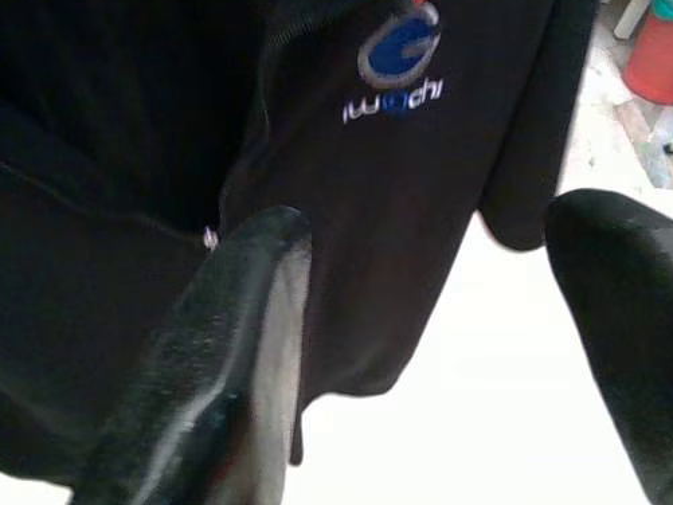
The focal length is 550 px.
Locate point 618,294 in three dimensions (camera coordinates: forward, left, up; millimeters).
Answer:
(75, -40, -6)

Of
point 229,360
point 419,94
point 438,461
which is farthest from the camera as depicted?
point 438,461

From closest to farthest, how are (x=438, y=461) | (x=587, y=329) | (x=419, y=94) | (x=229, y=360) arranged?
(x=229, y=360) < (x=587, y=329) < (x=419, y=94) < (x=438, y=461)

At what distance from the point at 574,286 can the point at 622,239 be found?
15 millimetres

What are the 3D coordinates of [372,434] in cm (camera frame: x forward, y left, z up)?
(80.6, -5.4, -26.9)

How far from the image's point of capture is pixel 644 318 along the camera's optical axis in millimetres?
69

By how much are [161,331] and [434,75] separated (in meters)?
0.228

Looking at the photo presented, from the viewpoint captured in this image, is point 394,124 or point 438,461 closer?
point 394,124

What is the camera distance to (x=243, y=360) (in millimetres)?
61

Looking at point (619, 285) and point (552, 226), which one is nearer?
point (619, 285)

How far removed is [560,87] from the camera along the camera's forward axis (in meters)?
0.285

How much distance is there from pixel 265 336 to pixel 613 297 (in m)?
0.050

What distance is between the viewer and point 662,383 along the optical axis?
0.216 feet

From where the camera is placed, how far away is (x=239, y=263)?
2.90 inches

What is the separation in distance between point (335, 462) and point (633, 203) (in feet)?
2.498

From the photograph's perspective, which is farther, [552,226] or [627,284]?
[552,226]

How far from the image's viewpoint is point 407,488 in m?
0.770

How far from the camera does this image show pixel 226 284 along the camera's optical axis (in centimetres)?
7.0

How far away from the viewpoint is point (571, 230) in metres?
0.089

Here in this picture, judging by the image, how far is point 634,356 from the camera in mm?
72

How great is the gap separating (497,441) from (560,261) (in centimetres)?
80.4

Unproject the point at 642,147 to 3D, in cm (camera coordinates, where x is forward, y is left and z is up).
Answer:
(126.6, -74.1, 25.5)

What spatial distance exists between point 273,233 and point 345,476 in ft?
2.482
